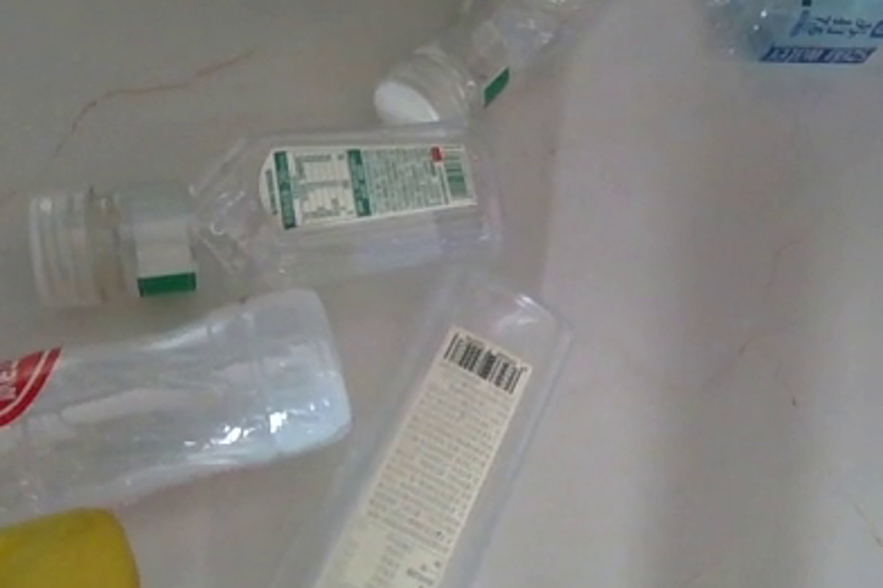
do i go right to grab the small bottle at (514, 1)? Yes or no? no
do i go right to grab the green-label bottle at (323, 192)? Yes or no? no
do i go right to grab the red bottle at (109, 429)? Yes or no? no
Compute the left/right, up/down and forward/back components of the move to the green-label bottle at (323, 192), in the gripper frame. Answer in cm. 8.7 centimetres to the left, 5.4 centimetres down, 21.7 centimetres forward
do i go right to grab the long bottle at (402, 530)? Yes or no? no
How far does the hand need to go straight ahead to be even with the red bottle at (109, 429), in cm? 14.1 centimetres
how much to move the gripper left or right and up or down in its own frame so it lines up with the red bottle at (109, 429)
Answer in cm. 13.8 centimetres to the left, 9.8 centimetres down
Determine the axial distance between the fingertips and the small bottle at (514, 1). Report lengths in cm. 32.3 centimetres
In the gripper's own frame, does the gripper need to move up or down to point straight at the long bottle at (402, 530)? down
